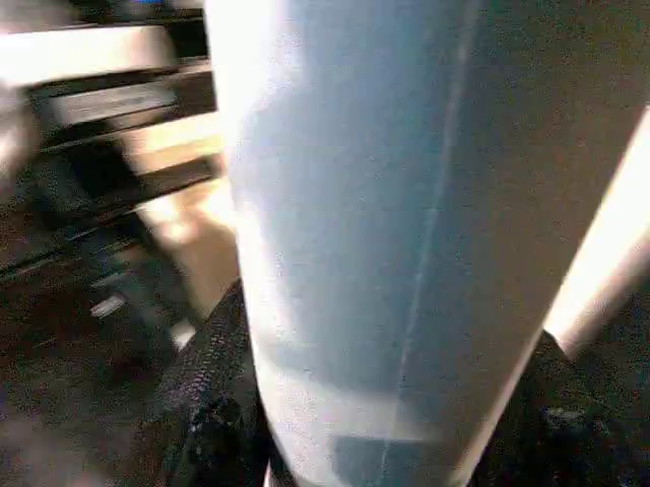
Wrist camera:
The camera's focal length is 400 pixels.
* **camera depth of the spot at column 159, row 470 (millimetres):** 58
* **closer to viewer the spot at column 413, row 197 vs the spot at column 238, row 416:** spot at column 413, row 197
* **Euclidean the spot at column 413, row 197–the spot at column 159, row 470 (millimetres):** 53
* **straight-line distance the spot at column 160, row 426 to the spot at column 215, row 344 (millimetres):** 17
* **dist the spot at column 529, row 435 to the spot at column 495, row 445 (millimetres):** 7
* **the spot at column 529, row 435 z distance from camera (millimetres):** 70
* **the spot at column 215, row 344 range from camera (millimetres):** 77
* **the spot at column 160, row 426 distance from lens (millimetres):** 64
